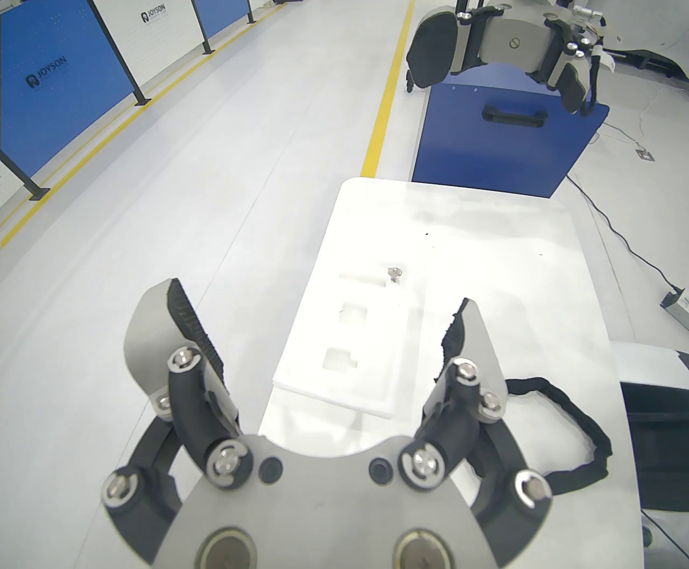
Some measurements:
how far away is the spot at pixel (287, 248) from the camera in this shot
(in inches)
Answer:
Roughly 54.8in
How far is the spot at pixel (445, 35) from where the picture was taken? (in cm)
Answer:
Roughly 20.6cm
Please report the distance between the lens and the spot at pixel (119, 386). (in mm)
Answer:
Roughly 1064mm
